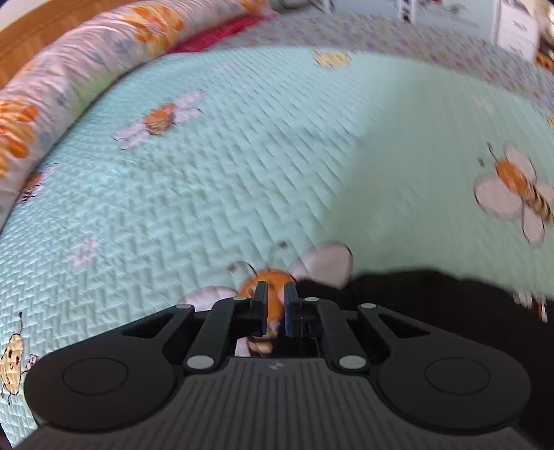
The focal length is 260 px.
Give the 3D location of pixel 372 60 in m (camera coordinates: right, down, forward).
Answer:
(0.232, -0.410, 0.512)

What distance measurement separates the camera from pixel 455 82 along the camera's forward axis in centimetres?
41.2

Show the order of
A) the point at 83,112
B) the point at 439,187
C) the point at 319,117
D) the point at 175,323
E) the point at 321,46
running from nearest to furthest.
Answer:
the point at 175,323 < the point at 439,187 < the point at 319,117 < the point at 83,112 < the point at 321,46

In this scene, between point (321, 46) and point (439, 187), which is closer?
point (439, 187)

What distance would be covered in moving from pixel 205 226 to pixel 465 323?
26.1 cm

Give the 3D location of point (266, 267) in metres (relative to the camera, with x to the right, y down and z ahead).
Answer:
(-0.011, 0.037, 0.231)

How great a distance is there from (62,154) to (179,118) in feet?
1.09

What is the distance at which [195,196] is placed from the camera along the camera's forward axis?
302mm

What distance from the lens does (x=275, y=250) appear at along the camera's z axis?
240 millimetres

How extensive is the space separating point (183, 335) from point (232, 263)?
164 millimetres

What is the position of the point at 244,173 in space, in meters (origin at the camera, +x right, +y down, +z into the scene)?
(-0.042, -0.064, 0.313)

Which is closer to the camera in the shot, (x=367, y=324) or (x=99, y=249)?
(x=367, y=324)

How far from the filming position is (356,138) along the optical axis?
32.1 cm

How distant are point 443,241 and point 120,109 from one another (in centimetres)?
72.5

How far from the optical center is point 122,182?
353 mm

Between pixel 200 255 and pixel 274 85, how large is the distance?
0.39 meters

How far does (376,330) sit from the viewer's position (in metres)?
0.07

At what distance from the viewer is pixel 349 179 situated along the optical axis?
278 millimetres

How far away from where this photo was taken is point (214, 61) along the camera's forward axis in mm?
673

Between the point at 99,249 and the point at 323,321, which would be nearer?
the point at 323,321

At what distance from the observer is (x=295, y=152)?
32.2cm

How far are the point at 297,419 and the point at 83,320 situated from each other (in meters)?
0.30

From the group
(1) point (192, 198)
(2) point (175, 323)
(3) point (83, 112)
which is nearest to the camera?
(2) point (175, 323)
